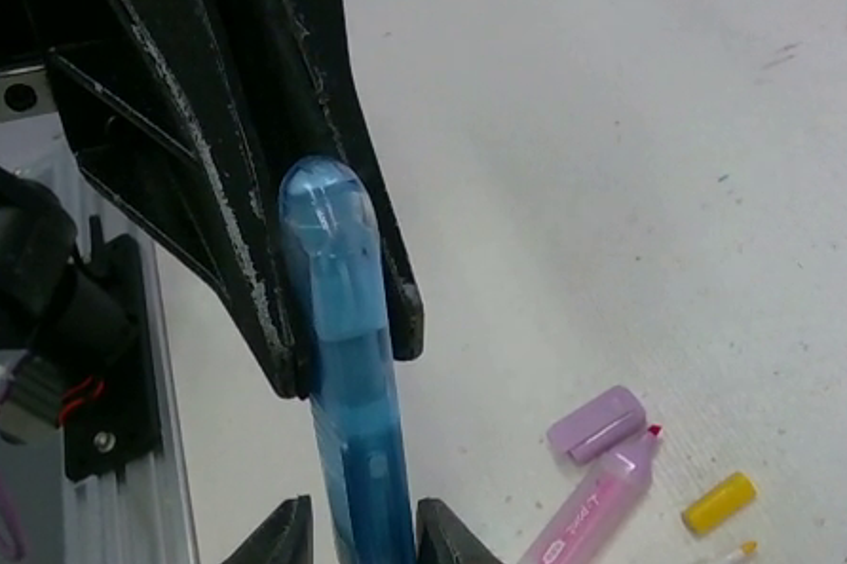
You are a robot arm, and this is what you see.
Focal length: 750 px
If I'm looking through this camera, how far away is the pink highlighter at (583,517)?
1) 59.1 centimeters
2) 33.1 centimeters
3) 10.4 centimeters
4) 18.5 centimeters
2
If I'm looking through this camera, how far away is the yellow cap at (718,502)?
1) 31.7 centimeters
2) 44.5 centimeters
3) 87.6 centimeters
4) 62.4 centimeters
1
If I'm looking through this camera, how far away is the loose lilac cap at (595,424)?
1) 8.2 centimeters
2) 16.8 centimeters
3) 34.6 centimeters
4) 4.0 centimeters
3
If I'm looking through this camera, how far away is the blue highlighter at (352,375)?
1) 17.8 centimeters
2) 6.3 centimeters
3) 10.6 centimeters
3
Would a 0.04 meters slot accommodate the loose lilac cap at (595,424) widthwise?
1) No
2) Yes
2
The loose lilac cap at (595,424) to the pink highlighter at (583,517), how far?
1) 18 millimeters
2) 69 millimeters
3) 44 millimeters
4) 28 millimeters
3
